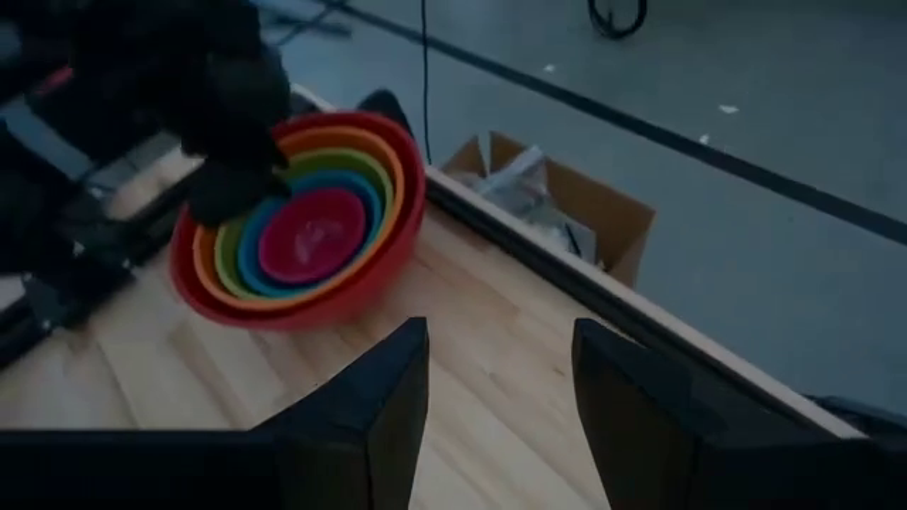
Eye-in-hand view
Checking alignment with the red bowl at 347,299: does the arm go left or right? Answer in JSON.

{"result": "left"}

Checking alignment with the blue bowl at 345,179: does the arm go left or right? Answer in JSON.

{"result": "left"}

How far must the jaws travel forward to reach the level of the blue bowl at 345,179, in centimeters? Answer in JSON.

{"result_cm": 40.2}

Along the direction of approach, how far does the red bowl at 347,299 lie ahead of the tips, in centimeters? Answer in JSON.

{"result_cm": 25.4}

